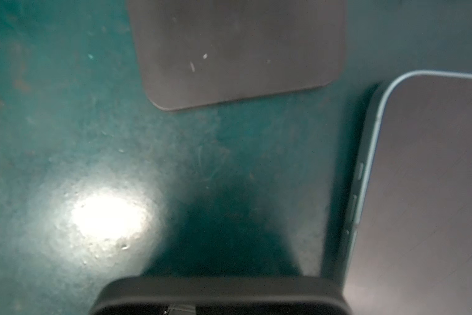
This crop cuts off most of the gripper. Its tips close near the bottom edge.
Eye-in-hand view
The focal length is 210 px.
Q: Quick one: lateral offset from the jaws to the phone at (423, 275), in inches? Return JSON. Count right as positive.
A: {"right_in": 3.6}
